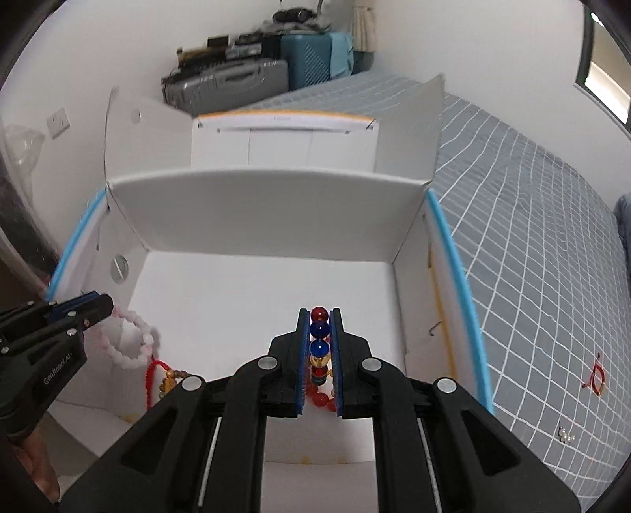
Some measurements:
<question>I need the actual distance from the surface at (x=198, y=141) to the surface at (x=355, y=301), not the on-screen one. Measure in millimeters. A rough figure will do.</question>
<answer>392</answer>
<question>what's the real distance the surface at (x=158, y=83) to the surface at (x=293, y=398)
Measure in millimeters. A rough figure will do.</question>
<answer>1052</answer>
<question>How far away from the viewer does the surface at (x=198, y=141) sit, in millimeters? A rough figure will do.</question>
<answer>375</answer>
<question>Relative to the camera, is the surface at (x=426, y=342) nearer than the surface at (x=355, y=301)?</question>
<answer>Yes</answer>
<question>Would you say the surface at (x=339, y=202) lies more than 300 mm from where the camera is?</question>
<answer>No</answer>
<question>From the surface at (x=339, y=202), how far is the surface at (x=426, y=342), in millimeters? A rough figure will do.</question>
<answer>145</answer>
